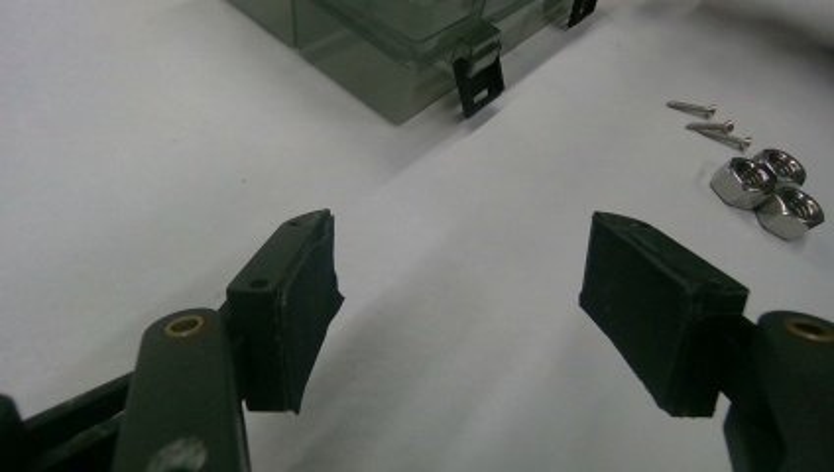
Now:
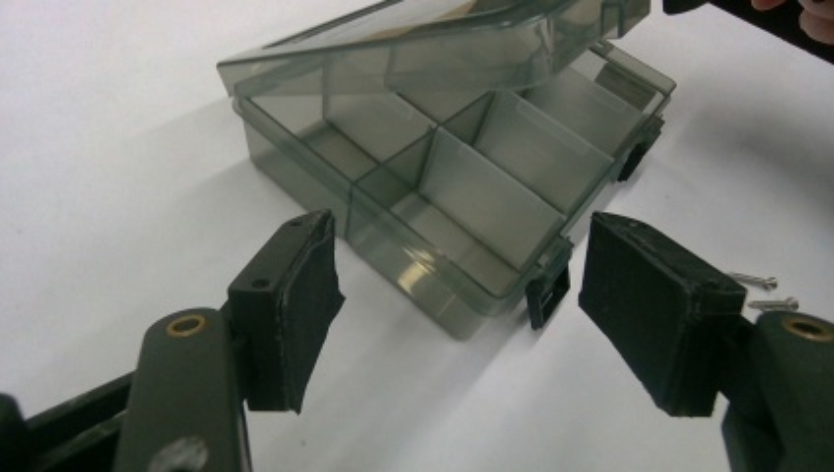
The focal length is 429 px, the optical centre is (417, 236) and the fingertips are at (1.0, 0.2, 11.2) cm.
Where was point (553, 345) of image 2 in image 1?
[489, 138]
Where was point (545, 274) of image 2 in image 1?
[473, 56]
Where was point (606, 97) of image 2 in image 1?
out of view
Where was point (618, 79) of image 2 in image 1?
out of view
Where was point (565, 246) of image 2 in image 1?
[491, 33]
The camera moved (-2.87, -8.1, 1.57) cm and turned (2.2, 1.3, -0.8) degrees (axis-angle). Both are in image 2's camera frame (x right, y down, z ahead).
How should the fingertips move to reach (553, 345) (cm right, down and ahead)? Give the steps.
Same point in image 1: (489, 138)
Lens distortion: small
Corrected for the turn = (489, 138) rotated by (-2.2, -1.3, 0.8) degrees = (480, 156)
Disparity in y = 156 - 345 = -189 px
Pixels from centre = 156 - 236 = -80 px
Depth = (focal length * move down - pixels from centre * move ahead) / disparity = (429 * (-8.1) - (-80) * 1.57) / (-189) = (-3474.9 - (-125.6)) / (-189) = -3349.3 / (-189) = 17.7 cm
Right of the camera = (x - centre x) * depth / focal length = (553 - 417) * 17.7 / 429 = 5.6 cm
Down from the camera = (y - centre y) * depth / focal length = (345 - 236) * 17.7 / 429 = 4.5 cm
From the fingertips = (right, down, depth) - fingertips = (5.6, 4.5, 17.7) - (1.0, 0.2, 11.2) = (4.6, 4.3, 6.5) cm
Is that point where the fingertips would close? no
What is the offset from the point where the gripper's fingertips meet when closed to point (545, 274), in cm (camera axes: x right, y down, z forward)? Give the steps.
Same point in image 1: (473, 56)
Lens distortion: small
Corrected for the turn = (473, 56) rotated by (-2.2, -1.3, 0.8) degrees = (465, 76)
Disparity in y = 76 - 274 = -198 px
Pixels from centre = 76 - 236 = -160 px
Depth = (focal length * move down - pixels from centre * move ahead) / disparity = (429 * (-8.1) - (-160) * 1.57) / (-198) = (-3474.9 - (-251.2)) / (-198) = -3223.7 / (-198) = 16.3 cm
Right of the camera = (x - centre x) * depth / focal length = (545 - 417) * 16.3 / 429 = 4.9 cm
Down from the camera = (y - centre y) * depth / focal length = (274 - 236) * 16.3 / 429 = 1.4 cm
From the fingertips = (right, down, depth) - fingertips = (4.9, 1.4, 16.3) - (1.0, 0.2, 11.2) = (3.9, 1.2, 5.1) cm
Is that point where the fingertips would close? no
